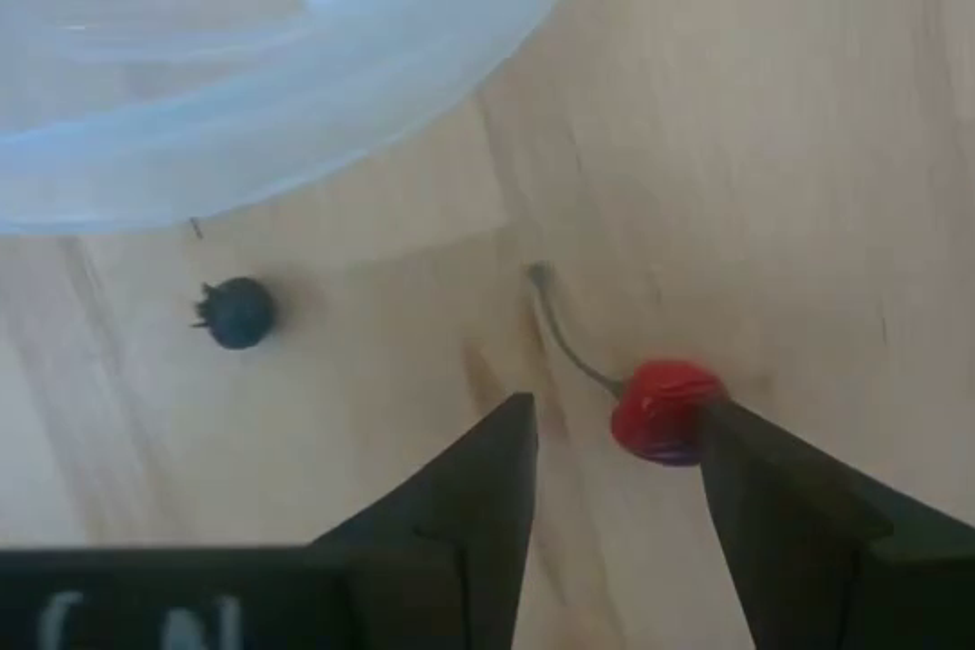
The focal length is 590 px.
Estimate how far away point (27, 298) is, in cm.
13.3
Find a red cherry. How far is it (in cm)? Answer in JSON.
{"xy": [665, 407], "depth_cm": 11.6}
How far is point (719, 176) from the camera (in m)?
0.12
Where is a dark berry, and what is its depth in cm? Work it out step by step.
Location: (241, 311)
Endpoints: (235, 278), (235, 349)
Size in pixels = 349 - 278 = 71 px
Real size ≈ 1.5 cm
Distance = focal length × real size / size in pixels = 590 × 1.5 / 71 = 12.5 cm
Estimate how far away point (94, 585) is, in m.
0.04
